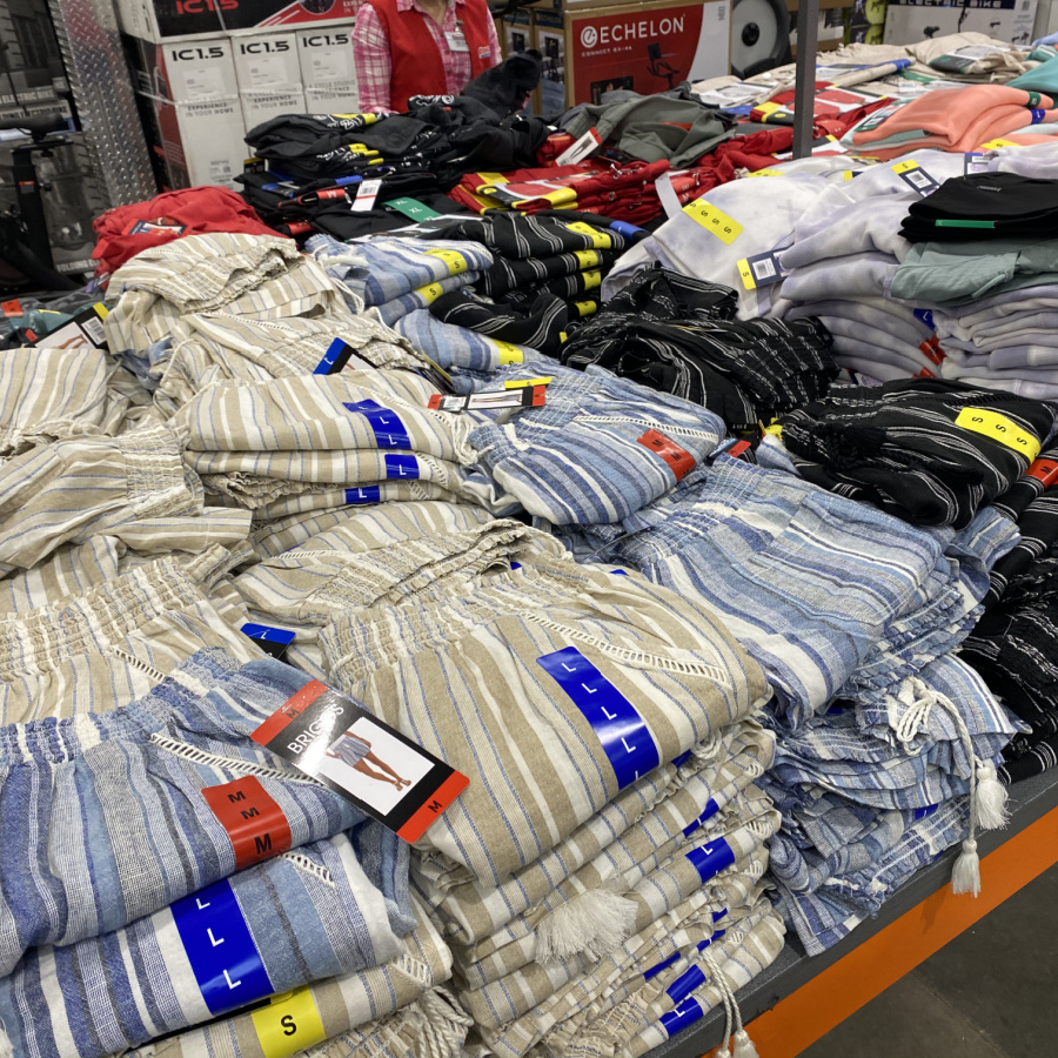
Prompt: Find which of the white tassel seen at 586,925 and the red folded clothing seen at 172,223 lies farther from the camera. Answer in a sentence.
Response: The red folded clothing, it's more distant.

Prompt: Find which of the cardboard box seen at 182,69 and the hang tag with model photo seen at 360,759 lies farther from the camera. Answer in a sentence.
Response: The cardboard box, it's more distant.

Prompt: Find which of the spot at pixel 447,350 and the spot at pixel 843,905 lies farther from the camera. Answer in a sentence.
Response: The spot at pixel 447,350, it's more distant.

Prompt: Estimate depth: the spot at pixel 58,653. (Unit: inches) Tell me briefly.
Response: Approximately 35.4 inches.

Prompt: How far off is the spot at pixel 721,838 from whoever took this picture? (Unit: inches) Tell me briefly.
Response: Roughly 36.3 inches from the viewpoint.

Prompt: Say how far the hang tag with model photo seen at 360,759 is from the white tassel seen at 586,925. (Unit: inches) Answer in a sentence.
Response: It's about 7.7 inches.

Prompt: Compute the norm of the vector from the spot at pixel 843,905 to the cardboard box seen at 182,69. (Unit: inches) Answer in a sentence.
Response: It's about 125.0 inches.

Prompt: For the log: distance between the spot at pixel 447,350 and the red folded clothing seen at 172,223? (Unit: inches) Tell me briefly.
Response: Looks like 24.2 inches.

